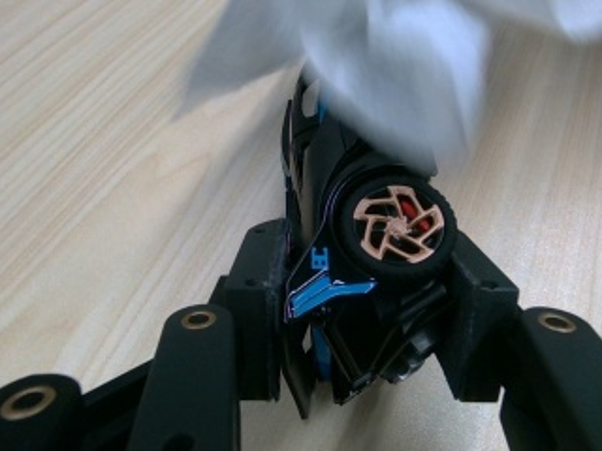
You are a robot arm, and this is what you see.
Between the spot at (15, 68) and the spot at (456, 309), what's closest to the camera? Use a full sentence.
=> Measured from the camera, the closer of the spot at (15, 68) and the spot at (456, 309) is the spot at (456, 309).
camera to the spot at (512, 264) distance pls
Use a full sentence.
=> The range from the camera to the spot at (512, 264) is 5.4 inches.
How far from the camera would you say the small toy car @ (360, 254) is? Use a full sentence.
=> The camera sees the small toy car @ (360, 254) at a depth of 3.0 inches.
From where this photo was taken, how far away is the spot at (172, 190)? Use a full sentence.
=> The camera sees the spot at (172, 190) at a depth of 6.5 inches.
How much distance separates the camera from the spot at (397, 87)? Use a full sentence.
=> The depth of the spot at (397, 87) is 3.4 inches.
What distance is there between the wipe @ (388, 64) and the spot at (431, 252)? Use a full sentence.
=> The estimated distance from the spot at (431, 252) to the wipe @ (388, 64) is 1.6 inches.
